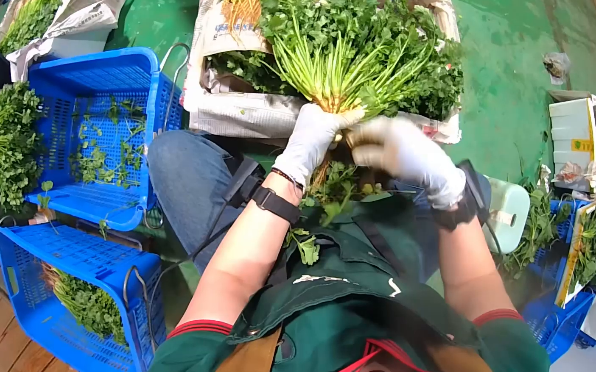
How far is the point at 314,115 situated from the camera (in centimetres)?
35.3

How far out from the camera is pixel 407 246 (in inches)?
17.41

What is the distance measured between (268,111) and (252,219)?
23.1cm

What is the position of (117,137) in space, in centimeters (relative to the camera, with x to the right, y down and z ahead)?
(-64.1, -16.6, 75.2)

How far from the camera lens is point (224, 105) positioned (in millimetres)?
466

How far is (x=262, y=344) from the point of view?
171 mm

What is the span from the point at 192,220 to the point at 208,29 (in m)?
0.351

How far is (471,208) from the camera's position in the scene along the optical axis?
268 millimetres

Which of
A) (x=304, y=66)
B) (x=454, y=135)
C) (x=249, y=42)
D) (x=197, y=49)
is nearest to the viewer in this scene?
(x=304, y=66)

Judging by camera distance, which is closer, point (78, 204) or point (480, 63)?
point (78, 204)

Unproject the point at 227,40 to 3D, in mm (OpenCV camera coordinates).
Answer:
(-126, -258, 399)

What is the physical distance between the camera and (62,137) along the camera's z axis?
0.717m

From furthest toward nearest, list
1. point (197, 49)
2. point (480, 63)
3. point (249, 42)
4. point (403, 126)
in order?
point (480, 63)
point (197, 49)
point (249, 42)
point (403, 126)

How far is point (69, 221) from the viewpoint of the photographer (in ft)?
2.330

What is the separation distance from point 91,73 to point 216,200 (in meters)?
0.693

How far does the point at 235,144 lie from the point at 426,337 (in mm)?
602

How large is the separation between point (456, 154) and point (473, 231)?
701 mm

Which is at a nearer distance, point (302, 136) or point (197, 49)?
point (302, 136)

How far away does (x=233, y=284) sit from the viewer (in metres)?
0.281

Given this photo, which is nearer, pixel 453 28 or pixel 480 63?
pixel 453 28

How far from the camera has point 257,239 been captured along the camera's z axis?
314mm

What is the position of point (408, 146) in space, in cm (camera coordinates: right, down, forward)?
(12.2, -4.3, 26.8)

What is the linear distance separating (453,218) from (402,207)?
25.1 cm
